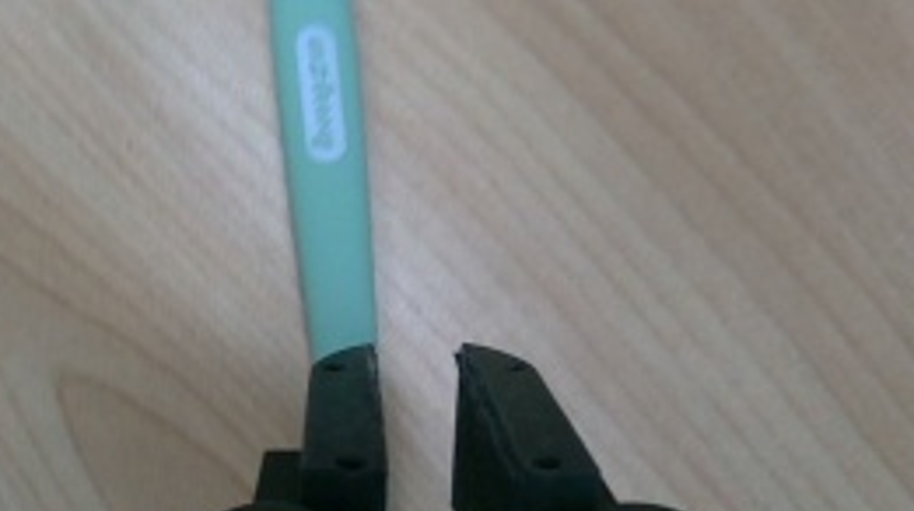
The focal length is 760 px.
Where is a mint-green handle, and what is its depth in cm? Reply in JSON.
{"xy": [313, 47], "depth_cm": 13.7}
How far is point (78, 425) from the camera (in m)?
0.139
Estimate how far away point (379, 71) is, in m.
0.145
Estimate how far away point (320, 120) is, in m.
0.137
